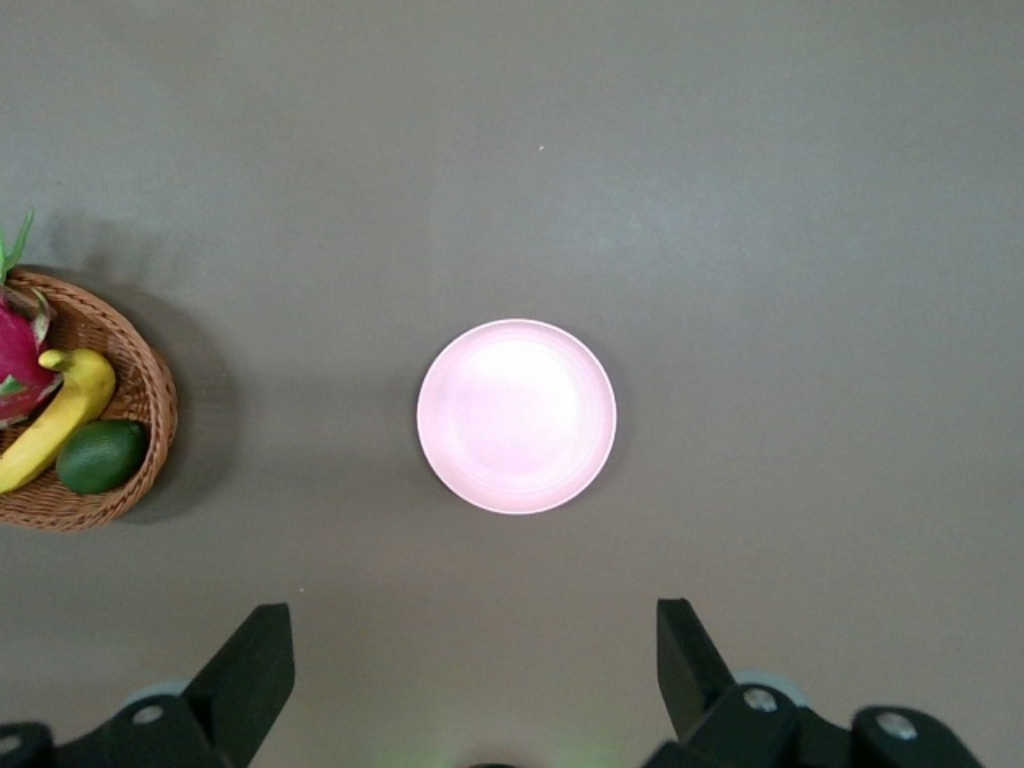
In terms of width, is the pink plate at (517, 399) smaller than 37 cm?

yes

In camera-relative terms, what left/right, up/down and forward/back movement carries the pink plate at (517, 399) to the position of the dragon fruit at (26, 383)? Report lengths in centimetres.

left: 45 cm, up: 2 cm and back: 6 cm

When the basket at (90, 324) is moved to the pink plate at (517, 399), does it go right or left in the photo?

right

For a robot that picked up the pink plate at (517, 399), which way would it carry it to reach the banana, left or right in the frame?

left

